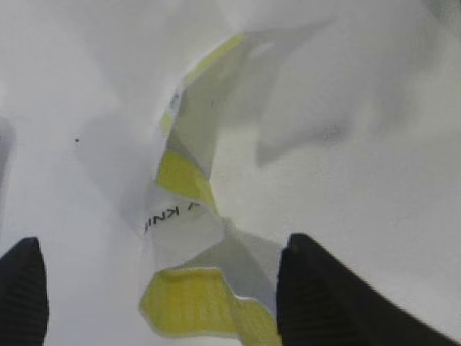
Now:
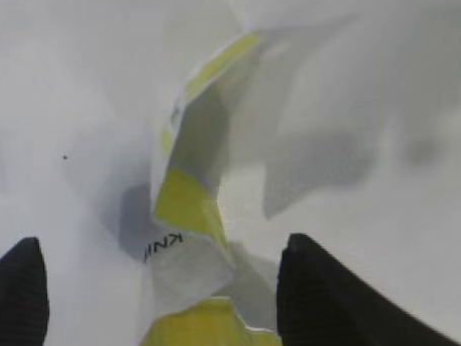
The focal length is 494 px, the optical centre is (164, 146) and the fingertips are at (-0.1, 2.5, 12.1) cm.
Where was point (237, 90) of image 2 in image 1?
[228, 81]
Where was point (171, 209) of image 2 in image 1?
[170, 185]
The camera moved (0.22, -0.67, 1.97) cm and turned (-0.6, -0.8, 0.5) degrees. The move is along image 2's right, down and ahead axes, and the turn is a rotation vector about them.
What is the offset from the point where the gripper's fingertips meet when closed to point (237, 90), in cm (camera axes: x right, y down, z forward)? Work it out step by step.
Same point in image 1: (228, 81)
Lens distortion: small
Corrected for the turn = (228, 81) rotated by (0.6, 0.8, -0.5) degrees = (235, 75)
Shift in y = 75 - 90 = -15 px
Pixels from centre = 75 - 146 = -71 px
Depth = (focal length * move down - pixels from centre * move ahead) / shift = (494 * (-0.67) - (-71) * 1.97) / (-15) = (-330.98 - (-139.87)) / (-15) = -191.11 / (-15) = 12.7 cm
Right of the camera = (x - centre x) * depth / focal length = (237 - 164) * 12.7 / 494 = 1.9 cm
Down from the camera = (y - centre y) * depth / focal length = (90 - 146) * 12.7 / 494 = -1.4 cm
From the fingertips = (right, down, depth) - fingertips = (1.9, -1.4, 12.7) - (-0.1, 2.5, 12.1) = (2.0, -3.9, 0.6) cm
Between the fingers? no
